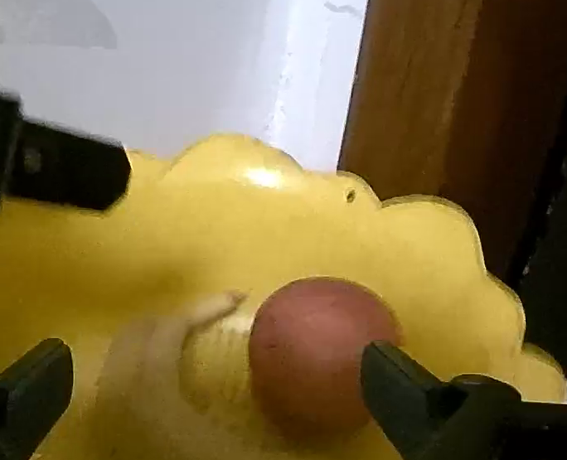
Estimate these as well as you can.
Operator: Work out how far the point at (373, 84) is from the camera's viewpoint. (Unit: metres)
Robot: 0.409 metres
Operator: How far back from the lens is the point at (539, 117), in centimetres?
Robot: 49.9 centimetres
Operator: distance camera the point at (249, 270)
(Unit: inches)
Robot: 12.2 inches
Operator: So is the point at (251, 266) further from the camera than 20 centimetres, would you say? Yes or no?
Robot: yes
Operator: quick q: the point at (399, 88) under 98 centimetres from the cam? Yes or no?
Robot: yes
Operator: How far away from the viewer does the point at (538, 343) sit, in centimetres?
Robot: 66.0 centimetres
